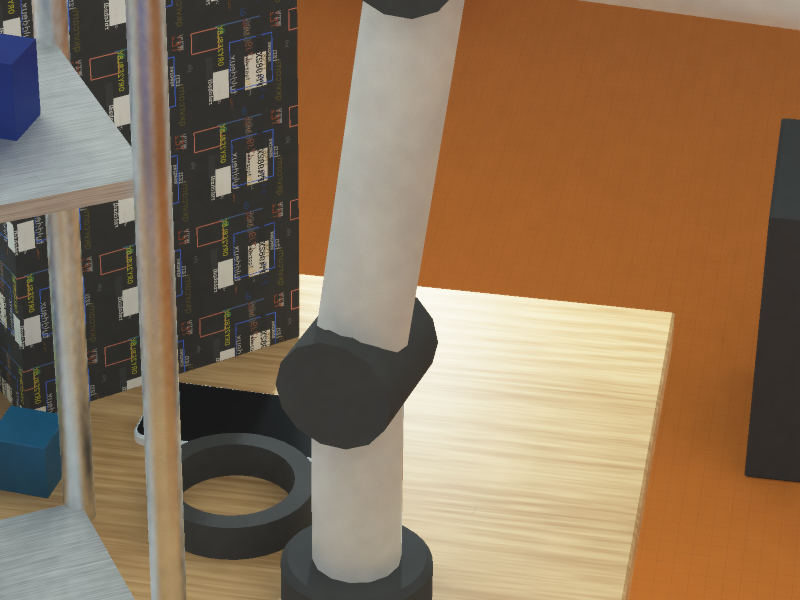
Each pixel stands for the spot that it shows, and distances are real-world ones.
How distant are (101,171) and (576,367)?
0.541 metres

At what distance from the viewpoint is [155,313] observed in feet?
4.714

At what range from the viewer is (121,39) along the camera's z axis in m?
1.699

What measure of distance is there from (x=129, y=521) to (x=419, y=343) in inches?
10.46

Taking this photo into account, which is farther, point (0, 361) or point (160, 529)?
point (0, 361)

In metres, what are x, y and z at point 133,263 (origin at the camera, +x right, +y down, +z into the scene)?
(-0.173, -0.024, 1.784)

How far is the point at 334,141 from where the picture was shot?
11.665ft

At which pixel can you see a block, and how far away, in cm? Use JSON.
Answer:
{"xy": [29, 452], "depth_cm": 170.9}

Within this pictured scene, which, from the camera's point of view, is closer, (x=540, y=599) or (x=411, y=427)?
(x=540, y=599)

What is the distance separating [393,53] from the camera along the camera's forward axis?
141.0 cm

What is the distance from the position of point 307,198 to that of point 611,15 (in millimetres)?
675

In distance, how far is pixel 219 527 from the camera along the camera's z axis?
5.451 ft

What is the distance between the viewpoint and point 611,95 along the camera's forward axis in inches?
144.70

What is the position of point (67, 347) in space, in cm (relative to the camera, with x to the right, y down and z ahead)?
(-19.8, 2.8, 163.5)

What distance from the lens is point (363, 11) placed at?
141.6cm

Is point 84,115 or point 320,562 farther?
point 320,562

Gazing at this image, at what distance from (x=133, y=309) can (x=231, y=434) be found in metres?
0.118

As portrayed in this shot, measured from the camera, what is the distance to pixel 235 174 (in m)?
1.795
